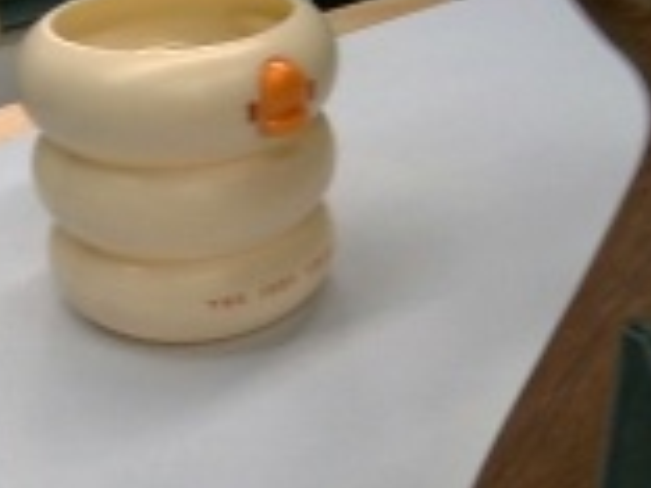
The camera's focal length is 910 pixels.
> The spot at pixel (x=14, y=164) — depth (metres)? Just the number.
0.425
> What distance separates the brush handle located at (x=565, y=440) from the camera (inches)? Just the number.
6.5
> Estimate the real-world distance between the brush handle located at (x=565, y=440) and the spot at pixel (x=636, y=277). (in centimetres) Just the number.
3.3
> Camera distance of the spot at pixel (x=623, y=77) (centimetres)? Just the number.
50.9
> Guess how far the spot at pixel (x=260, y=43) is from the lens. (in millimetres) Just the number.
264
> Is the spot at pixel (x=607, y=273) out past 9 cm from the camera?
Yes
